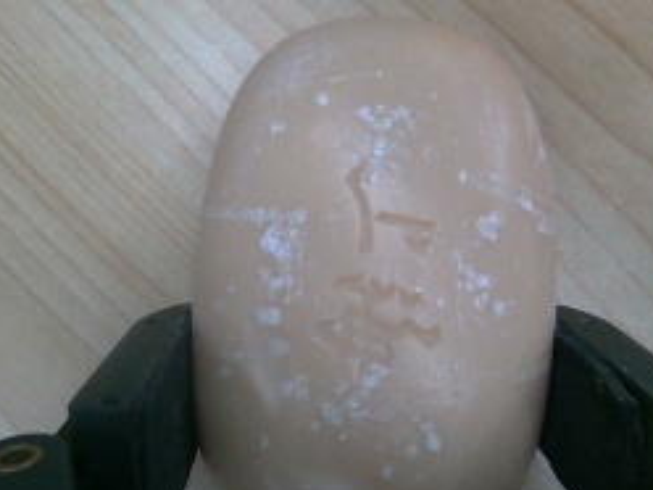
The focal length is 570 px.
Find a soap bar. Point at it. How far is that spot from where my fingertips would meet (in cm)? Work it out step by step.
Where the fingertips would meet: at (365, 359), depth ~ 11.2 cm
Soap bar: at (372, 293), depth ~ 7.1 cm
Ahead = object depth - fingertip depth = 7.1 - 11.2 = -4.1 cm
Right of the fingertips ~ -0.2 cm
Down from the fingertips ~ -1.1 cm
Distance = sqrt(ahead**2 + right**2 + down**2) = sqrt((-4.1)**2 + (-0.2)**2 + (-1.1)**2) = 4.2 cm
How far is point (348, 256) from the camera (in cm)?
7.2
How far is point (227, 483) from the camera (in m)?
0.079
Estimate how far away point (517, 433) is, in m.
0.076
